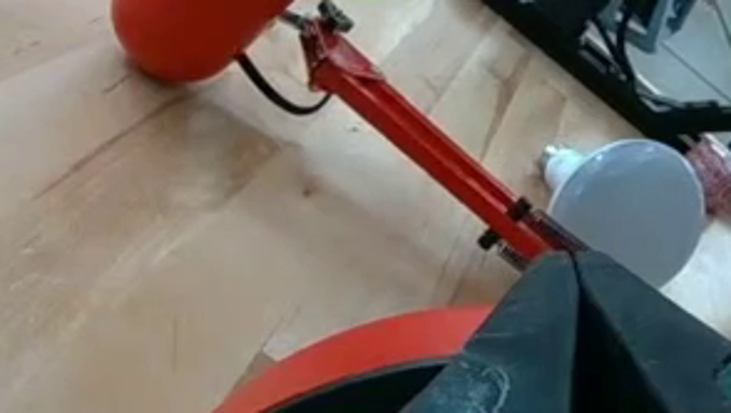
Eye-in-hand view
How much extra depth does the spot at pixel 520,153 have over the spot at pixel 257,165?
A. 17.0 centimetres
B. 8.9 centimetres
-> A
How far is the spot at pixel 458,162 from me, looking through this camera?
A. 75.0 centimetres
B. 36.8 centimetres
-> B
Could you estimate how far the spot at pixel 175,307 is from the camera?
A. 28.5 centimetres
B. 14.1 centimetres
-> A
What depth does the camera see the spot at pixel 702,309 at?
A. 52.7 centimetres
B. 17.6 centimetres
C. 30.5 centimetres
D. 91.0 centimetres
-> A
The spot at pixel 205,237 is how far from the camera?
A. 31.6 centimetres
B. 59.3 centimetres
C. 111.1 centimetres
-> A
